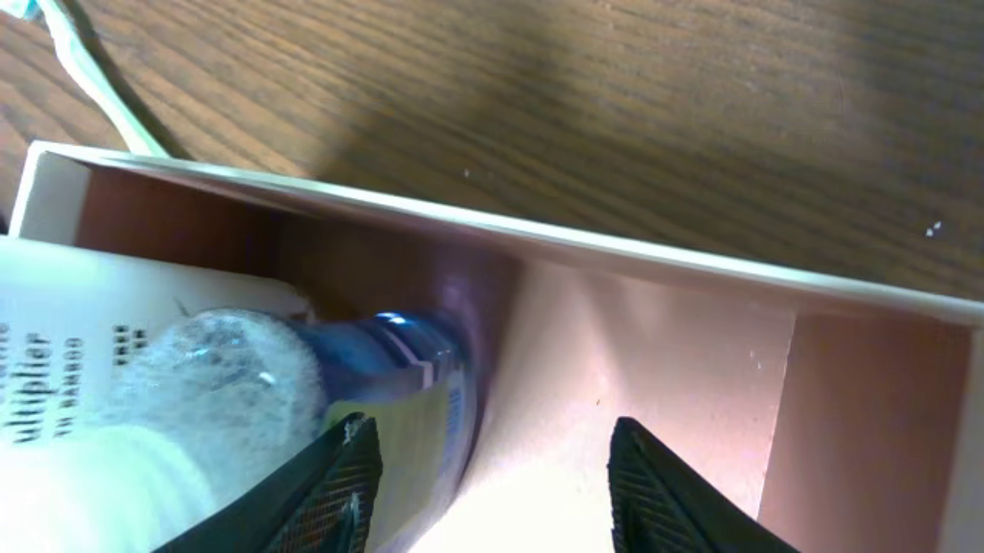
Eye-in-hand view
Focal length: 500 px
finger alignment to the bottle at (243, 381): 4.6 cm to the left, then 1.4 cm up
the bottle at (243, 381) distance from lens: 9.4 cm
